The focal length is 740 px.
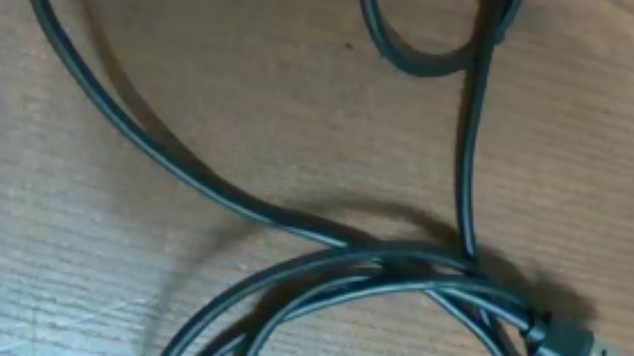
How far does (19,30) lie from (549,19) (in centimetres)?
15.7

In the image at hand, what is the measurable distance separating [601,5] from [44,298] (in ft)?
0.637

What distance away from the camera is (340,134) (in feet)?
0.736

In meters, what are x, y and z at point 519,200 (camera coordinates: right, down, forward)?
(0.066, 0.007, 0.236)

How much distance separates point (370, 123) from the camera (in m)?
0.226

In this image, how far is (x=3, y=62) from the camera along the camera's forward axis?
0.681ft

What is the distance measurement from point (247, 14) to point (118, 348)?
4.05 inches

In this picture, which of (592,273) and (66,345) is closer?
(66,345)

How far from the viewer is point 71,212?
0.694 feet

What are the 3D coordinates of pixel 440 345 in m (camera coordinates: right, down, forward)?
(0.040, 0.054, 0.232)

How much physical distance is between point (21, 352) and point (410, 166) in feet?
0.409

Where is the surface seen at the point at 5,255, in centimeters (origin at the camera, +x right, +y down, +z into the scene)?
(-8.5, 2.1, 20.9)

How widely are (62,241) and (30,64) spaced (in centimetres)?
4.9

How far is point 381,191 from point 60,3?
10.4 cm

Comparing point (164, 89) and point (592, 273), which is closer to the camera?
point (164, 89)

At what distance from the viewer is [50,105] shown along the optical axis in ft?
0.689

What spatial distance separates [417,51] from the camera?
228mm

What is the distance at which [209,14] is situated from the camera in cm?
21.7

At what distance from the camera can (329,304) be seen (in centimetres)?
22.1

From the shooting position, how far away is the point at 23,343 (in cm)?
21.0
